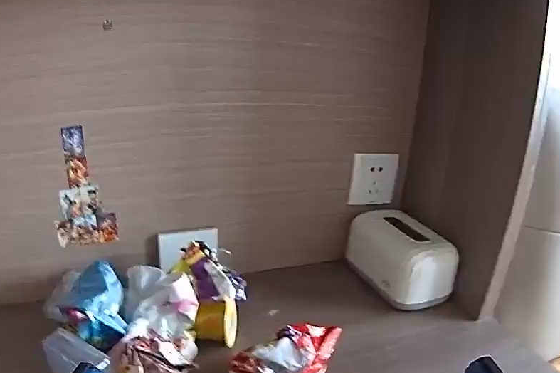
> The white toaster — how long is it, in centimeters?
18.7 centimetres
